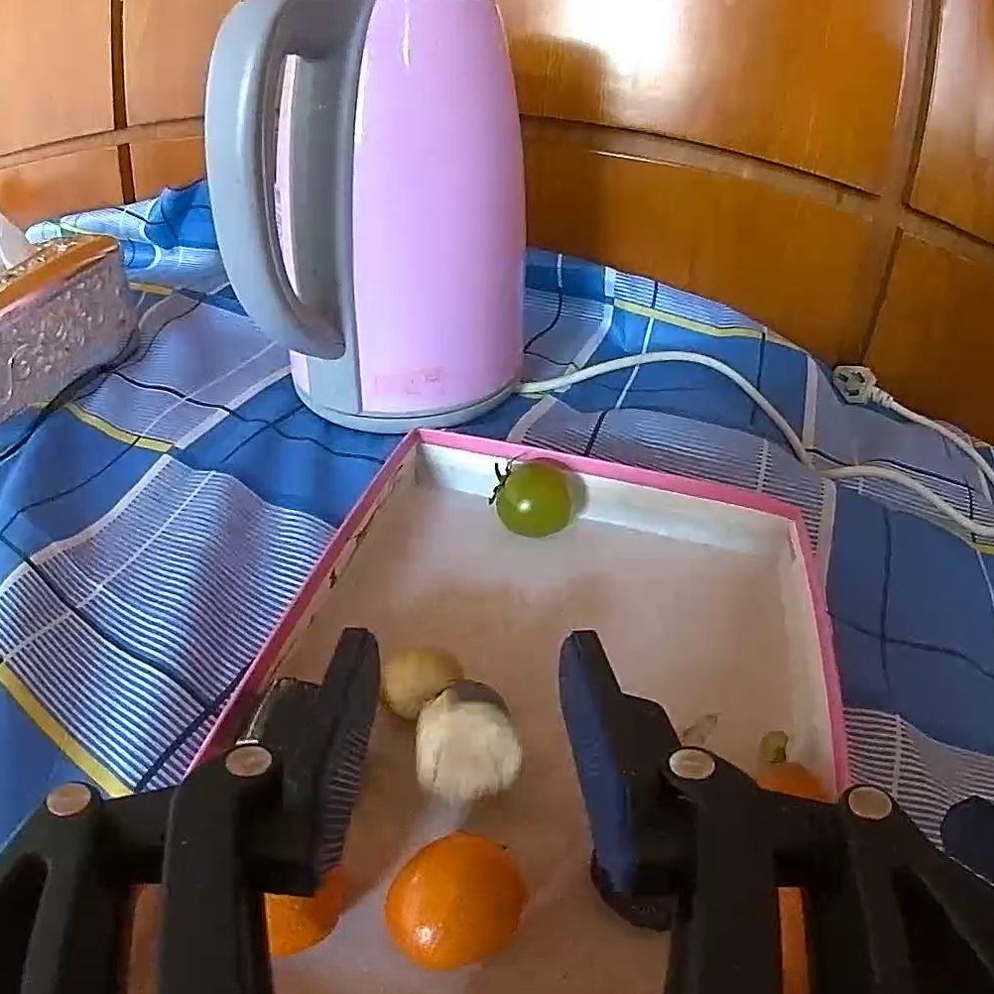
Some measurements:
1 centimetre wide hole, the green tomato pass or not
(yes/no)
no
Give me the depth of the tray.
25.0 centimetres
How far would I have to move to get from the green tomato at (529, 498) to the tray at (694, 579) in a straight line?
8.1 centimetres
